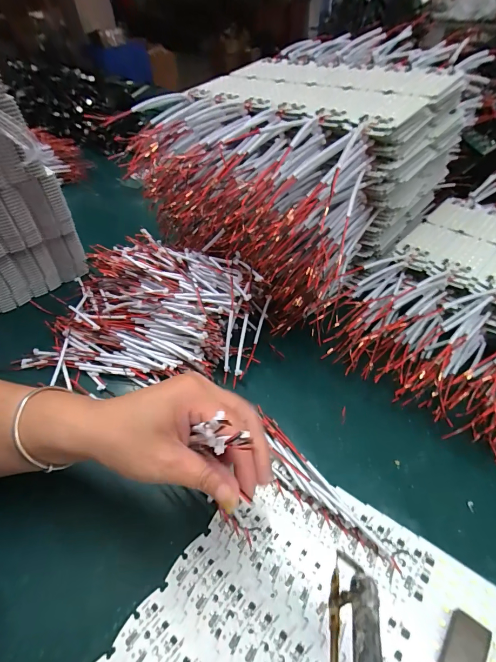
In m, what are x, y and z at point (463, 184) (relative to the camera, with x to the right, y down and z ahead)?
(0.361, -0.245, 0.542)

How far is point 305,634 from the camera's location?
0.226m

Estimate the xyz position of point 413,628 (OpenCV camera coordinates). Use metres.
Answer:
(0.110, 0.199, 0.217)

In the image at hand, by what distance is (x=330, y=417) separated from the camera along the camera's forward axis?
1.191 ft

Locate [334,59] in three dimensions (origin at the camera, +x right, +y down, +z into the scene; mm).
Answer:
(122, -382, 457)

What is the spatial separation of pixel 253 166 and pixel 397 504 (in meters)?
0.388

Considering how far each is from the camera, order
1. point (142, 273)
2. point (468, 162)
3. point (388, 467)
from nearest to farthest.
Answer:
point (388, 467)
point (142, 273)
point (468, 162)

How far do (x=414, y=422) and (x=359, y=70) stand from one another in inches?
17.51

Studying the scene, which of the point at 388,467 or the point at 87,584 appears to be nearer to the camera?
the point at 87,584

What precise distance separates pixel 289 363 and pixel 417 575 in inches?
9.33

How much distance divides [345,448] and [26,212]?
1.653 feet

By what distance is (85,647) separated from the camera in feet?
0.801

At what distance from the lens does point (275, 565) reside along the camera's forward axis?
260mm

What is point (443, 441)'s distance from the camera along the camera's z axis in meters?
0.336

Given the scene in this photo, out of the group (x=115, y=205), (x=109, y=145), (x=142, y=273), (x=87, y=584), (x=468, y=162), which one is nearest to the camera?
(x=87, y=584)

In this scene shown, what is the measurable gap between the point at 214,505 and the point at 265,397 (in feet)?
0.420

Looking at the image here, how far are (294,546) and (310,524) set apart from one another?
0.071 ft

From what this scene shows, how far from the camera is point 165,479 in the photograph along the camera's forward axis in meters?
0.201

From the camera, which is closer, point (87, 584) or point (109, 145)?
point (87, 584)

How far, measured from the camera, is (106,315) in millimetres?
426

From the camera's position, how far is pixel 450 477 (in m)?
0.313

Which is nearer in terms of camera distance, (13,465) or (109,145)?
(13,465)

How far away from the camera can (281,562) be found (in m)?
0.261
